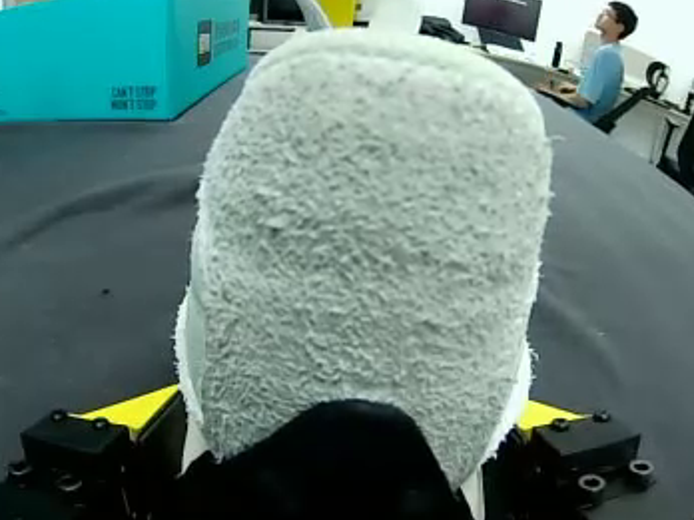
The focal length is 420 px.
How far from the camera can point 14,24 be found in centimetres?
29.1

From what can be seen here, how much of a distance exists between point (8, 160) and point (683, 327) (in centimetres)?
51.8

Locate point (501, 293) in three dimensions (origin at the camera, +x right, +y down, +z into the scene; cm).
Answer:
(2.4, 0.5, 6.1)

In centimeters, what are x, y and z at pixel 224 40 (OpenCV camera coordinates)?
(-16.6, -29.6, 49.9)

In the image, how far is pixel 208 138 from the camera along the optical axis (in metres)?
0.342

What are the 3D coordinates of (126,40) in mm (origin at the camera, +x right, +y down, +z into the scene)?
(-210, -207, 322)

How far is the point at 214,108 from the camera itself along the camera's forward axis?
426 millimetres

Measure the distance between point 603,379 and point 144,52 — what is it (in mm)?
431

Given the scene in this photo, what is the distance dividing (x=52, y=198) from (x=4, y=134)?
20.8 cm

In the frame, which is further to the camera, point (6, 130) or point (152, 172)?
point (6, 130)

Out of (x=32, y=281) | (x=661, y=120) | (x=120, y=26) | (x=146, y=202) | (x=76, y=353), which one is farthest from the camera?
(x=661, y=120)

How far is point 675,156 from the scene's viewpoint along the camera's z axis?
7.661 feet

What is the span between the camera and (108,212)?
223mm

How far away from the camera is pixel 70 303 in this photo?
15.7 centimetres

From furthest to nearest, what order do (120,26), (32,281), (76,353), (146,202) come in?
1. (120,26)
2. (146,202)
3. (32,281)
4. (76,353)

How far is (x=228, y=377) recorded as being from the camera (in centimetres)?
6.3

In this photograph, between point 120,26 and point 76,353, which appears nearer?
point 76,353

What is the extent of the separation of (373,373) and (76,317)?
14.9 cm

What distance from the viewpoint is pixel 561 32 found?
2.691 metres

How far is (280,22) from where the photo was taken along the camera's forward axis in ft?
7.523

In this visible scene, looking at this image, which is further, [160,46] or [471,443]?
[160,46]

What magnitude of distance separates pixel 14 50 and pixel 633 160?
0.819 metres

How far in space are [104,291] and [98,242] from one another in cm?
4.4
